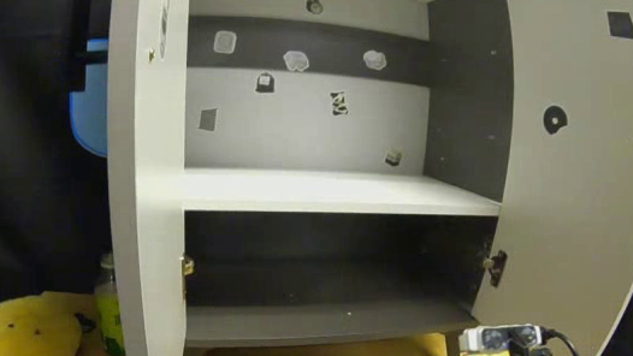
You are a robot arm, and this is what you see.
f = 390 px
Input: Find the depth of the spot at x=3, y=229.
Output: 67.1 centimeters.
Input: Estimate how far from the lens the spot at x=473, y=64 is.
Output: 62.1 centimeters.
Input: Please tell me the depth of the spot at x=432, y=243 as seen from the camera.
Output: 71.9 centimeters.
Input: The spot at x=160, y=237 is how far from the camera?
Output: 25.1 centimeters.
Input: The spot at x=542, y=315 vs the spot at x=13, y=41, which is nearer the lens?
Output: The spot at x=542, y=315.
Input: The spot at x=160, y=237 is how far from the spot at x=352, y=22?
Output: 63.4 centimeters.
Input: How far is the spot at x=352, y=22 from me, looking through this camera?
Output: 70.6 centimeters.
